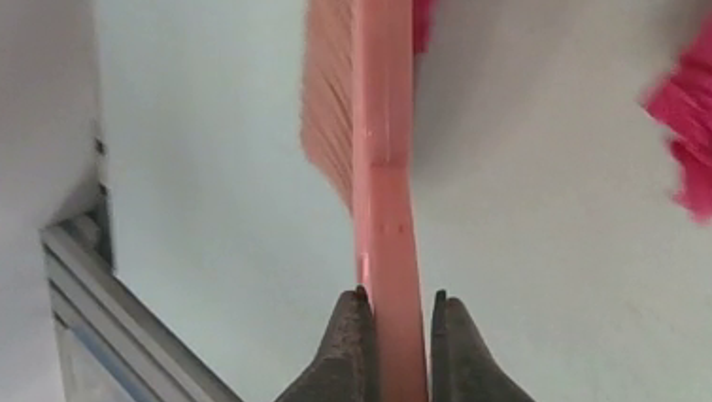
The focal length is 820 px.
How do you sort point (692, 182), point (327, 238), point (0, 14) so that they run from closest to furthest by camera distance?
point (692, 182), point (327, 238), point (0, 14)

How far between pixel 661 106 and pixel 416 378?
9.2cm

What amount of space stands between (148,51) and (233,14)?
69 mm

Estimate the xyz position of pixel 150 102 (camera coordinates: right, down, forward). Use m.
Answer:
(-0.089, -0.043, 0.365)

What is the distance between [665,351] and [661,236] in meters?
0.032

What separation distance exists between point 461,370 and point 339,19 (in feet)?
0.513

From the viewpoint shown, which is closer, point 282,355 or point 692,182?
point 692,182

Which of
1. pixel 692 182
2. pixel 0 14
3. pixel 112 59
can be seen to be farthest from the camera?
pixel 0 14

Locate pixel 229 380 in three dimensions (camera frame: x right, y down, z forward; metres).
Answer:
(-0.061, 0.088, 0.400)

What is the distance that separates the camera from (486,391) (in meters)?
0.101

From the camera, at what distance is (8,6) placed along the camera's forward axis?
1.411 feet

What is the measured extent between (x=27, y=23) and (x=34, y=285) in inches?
7.08

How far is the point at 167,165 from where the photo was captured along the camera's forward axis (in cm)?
37.3

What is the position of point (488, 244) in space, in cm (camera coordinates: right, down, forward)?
(3.9, 1.3, 23.8)

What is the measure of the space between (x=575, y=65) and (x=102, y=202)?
1.264 ft

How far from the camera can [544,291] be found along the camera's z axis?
0.748ft

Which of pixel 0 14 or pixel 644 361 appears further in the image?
pixel 0 14

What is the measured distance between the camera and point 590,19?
0.619ft

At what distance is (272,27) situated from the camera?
280mm

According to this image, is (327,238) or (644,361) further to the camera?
(327,238)

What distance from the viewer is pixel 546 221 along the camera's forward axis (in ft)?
0.718

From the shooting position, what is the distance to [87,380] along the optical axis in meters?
0.554

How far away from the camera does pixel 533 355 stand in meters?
0.240
